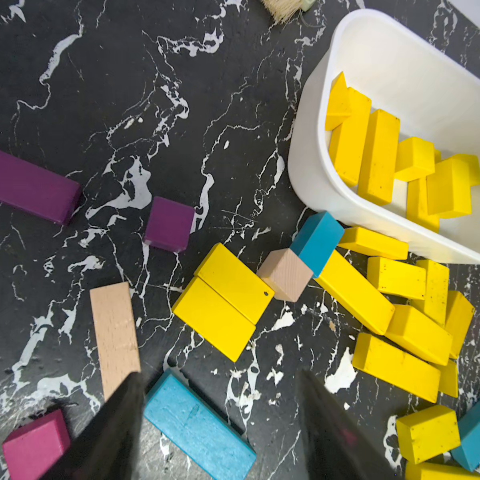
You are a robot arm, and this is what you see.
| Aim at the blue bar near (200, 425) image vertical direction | down |
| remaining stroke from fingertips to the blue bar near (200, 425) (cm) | 4.9 |
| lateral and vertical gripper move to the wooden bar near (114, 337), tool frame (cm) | left 7.2, down 5.0 |
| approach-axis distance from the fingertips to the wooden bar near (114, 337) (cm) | 6.8 |
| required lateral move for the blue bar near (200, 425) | left |
